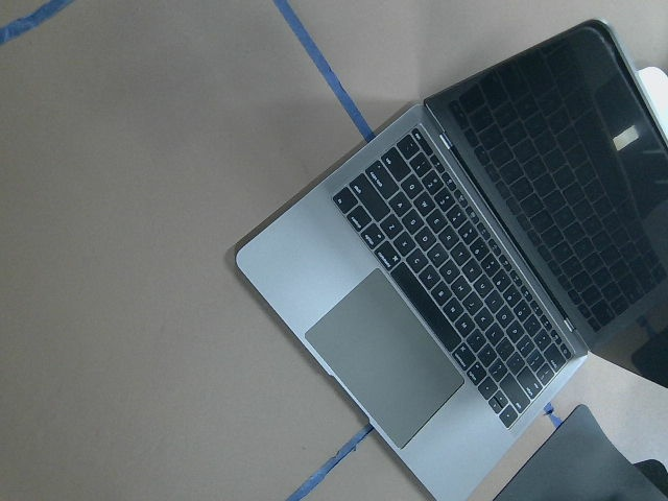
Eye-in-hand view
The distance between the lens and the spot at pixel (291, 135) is 39.0 cm.
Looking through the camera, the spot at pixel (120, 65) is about 34.7 cm away.
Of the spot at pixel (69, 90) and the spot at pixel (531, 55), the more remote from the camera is the spot at pixel (69, 90).
